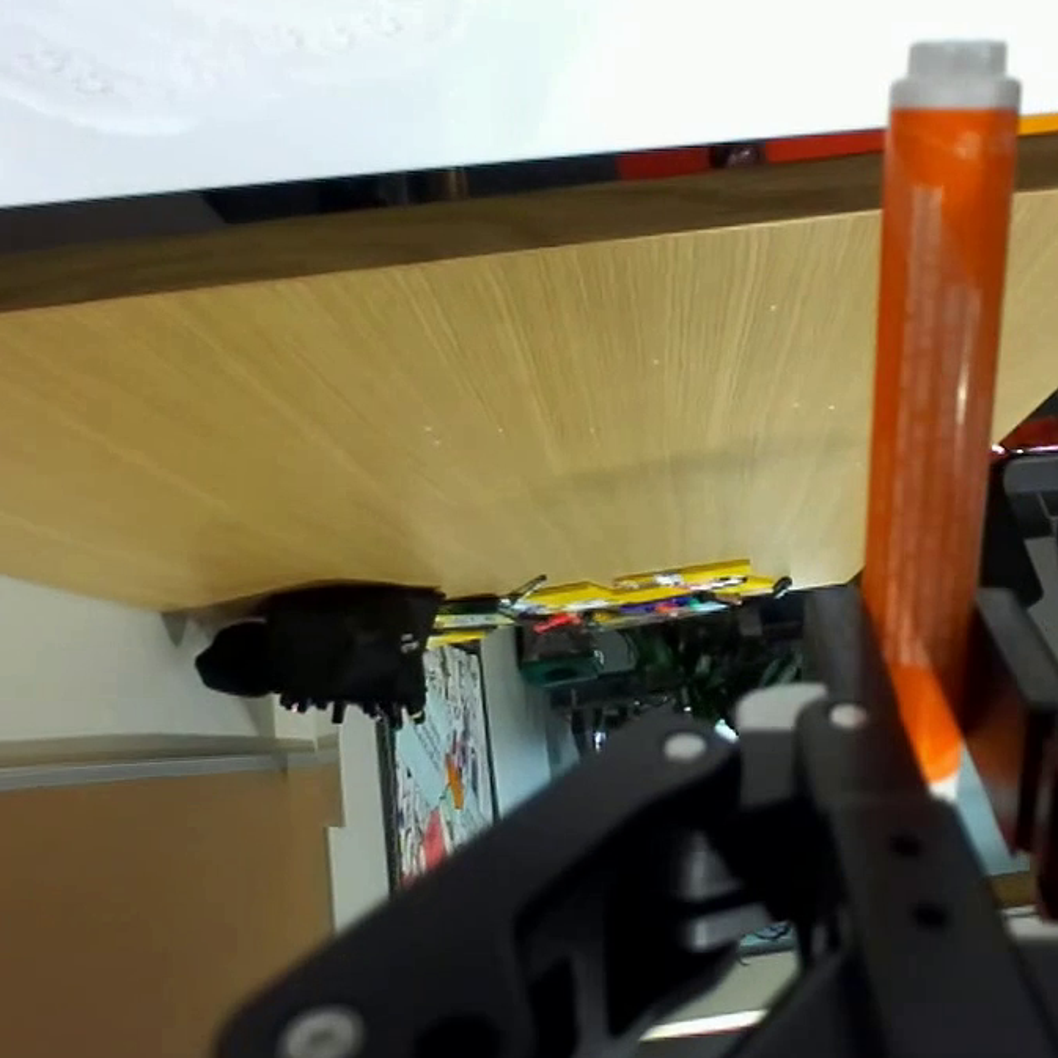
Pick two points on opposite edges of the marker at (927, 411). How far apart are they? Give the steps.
Real span: about 1.5 cm
Edges: (873, 408), (992, 416)
Span in pixels = sqrt((992 - 873)^2 + (416 - 408)^2) = 119 px
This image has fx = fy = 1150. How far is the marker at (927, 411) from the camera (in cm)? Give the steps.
Distance from the camera = focal length * real span / span in pixels = 1150 * 1.5 / 119 = 14.5 cm
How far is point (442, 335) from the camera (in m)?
0.62
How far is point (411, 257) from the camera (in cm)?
52.9
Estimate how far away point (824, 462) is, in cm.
104.9
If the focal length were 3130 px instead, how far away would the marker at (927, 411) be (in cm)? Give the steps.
Distance from the camera = focal length * real span / span in pixels = 3130 * 1.5 / 119 = 39.5 cm
